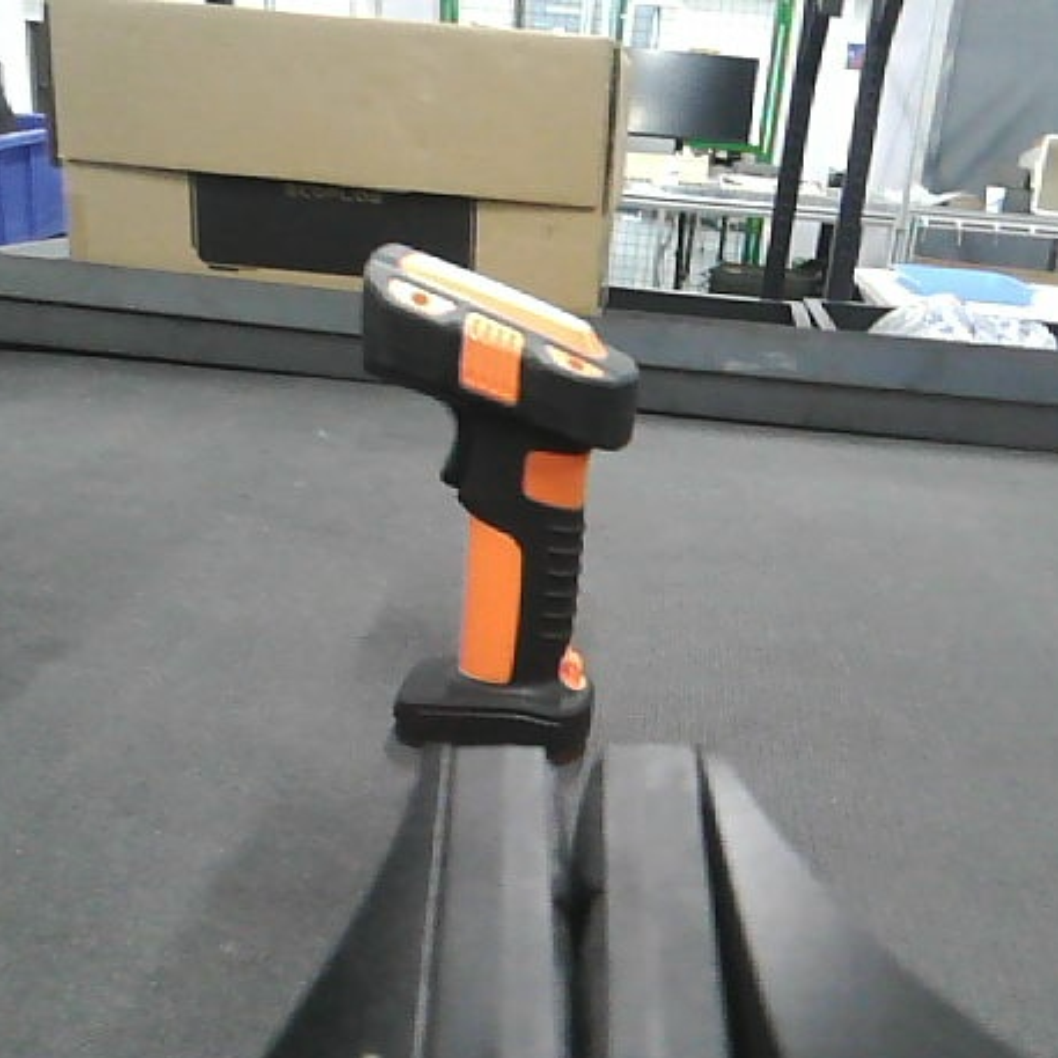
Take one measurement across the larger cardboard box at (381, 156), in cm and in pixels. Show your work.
Physical size ≈ 47.5 cm
Edge pixels: (56, 129), (619, 177)
Size in the image = sqrt((619 - 56)^2 + (177 - 129)^2) = 565 px
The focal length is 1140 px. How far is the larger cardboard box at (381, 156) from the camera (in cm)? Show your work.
Distance from the camera = focal length * physical size / size in the image = 1140 * 47.5 / 565 = 95.8 cm
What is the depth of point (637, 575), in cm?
63.3
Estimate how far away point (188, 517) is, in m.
0.662
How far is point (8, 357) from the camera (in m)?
1.007
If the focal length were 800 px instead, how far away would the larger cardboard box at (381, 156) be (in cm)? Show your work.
Distance from the camera = focal length * physical size / size in the image = 800 * 47.5 / 565 = 67.3 cm
